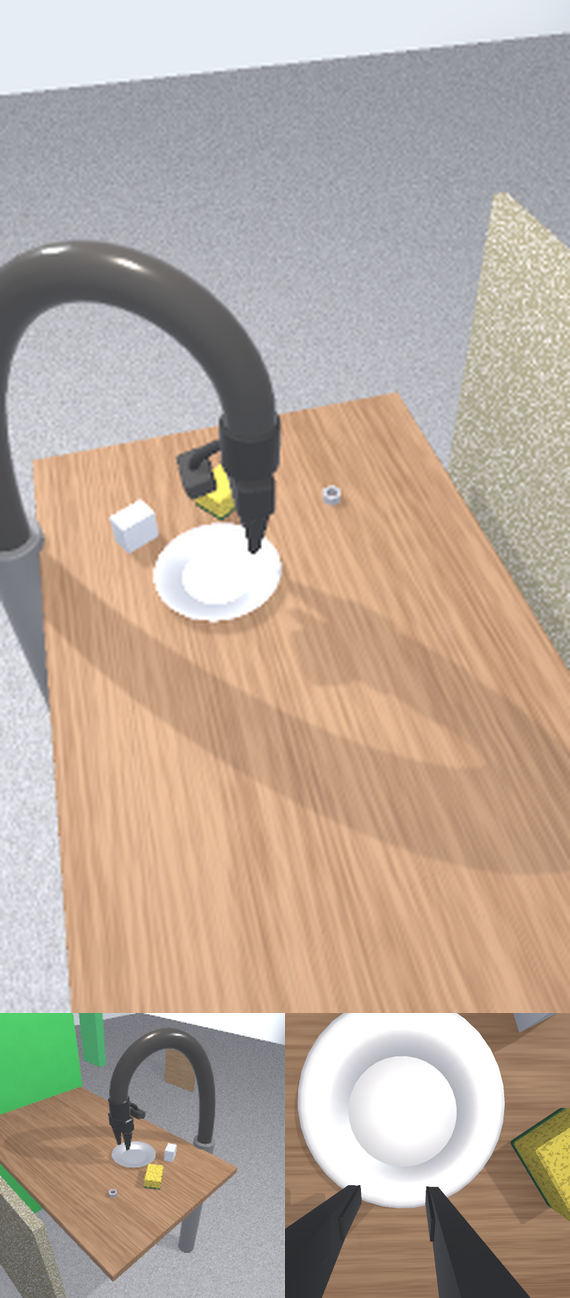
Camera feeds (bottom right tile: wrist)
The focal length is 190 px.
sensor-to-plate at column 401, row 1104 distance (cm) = 16.8
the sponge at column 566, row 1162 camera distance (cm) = 15.7
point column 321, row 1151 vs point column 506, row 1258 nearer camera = point column 321, row 1151
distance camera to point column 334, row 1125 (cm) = 16.1
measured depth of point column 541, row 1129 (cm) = 17.4
